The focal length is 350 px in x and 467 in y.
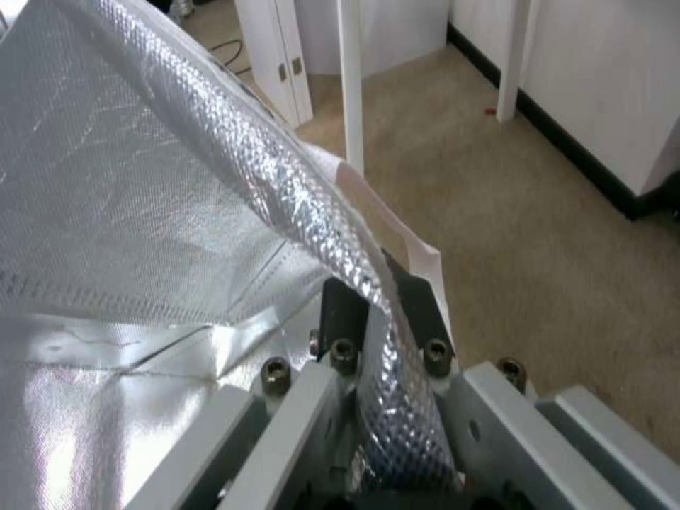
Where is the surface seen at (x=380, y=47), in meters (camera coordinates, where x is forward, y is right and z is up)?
(1.348, 0.160, 0.629)

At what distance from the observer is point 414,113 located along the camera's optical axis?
1226mm

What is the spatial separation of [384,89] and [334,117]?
222mm

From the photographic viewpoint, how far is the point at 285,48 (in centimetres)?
115.1

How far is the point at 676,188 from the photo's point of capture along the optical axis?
805 millimetres

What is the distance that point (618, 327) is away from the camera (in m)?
0.72

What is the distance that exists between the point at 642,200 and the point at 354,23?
2.540ft

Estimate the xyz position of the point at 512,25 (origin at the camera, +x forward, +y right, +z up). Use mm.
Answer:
(955, 487, 496)

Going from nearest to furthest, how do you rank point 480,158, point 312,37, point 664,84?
point 664,84 < point 480,158 < point 312,37

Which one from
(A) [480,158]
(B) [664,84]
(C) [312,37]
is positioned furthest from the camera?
(C) [312,37]

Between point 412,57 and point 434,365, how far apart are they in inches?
58.84

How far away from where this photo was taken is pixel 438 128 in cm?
116.1

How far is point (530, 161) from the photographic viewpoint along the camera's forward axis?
101.0cm

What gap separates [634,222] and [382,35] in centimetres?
94.7

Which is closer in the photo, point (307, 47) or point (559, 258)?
point (559, 258)

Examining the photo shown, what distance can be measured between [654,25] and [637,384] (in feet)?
1.82

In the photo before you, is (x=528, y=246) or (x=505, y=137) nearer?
(x=528, y=246)

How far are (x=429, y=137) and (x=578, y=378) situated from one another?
695 millimetres

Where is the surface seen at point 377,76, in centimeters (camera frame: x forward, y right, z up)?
(138.8, 15.3, 55.5)

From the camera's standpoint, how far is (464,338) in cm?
75.7

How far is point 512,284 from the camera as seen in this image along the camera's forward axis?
81.2 cm

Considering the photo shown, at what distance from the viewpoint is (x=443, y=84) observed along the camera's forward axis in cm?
128.4

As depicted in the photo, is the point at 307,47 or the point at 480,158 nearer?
the point at 480,158
